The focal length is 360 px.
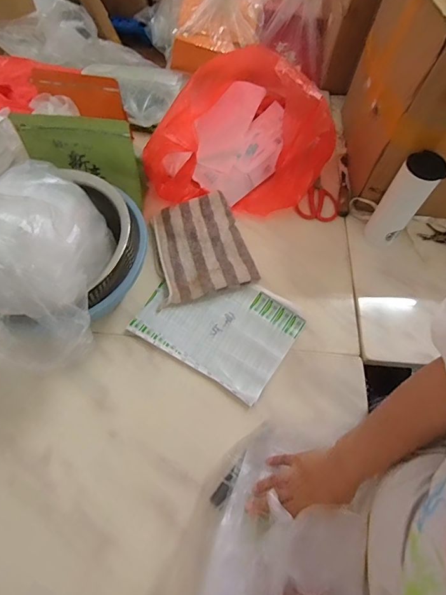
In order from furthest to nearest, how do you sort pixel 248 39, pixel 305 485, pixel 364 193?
pixel 248 39
pixel 364 193
pixel 305 485

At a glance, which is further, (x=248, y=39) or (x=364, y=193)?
(x=248, y=39)

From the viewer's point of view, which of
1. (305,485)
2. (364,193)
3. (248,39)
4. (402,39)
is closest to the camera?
(305,485)

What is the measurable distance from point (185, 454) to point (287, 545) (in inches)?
7.83

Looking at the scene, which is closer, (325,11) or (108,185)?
(108,185)

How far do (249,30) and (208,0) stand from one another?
0.14 metres

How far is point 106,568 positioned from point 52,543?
0.08 meters

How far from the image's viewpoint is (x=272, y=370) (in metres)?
0.66

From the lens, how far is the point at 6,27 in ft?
3.33

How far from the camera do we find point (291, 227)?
787 mm

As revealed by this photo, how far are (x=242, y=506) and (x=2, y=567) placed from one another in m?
0.33

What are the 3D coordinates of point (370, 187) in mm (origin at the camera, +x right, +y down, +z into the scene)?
(321, -241, 765)

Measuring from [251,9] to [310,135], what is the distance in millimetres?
542

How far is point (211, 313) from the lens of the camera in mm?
709

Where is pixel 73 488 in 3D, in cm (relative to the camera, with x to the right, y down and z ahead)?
(-22.3, 27.9, 58.7)

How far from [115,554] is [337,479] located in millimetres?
326

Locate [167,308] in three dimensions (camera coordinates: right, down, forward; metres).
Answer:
(-0.105, 0.016, 0.704)

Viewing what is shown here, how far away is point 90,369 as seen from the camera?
2.134ft

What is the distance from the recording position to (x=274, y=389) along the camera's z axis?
651mm

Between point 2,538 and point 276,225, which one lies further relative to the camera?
point 276,225

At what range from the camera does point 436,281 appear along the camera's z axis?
2.499 ft

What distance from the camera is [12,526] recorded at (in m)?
0.56

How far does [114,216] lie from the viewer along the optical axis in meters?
0.66
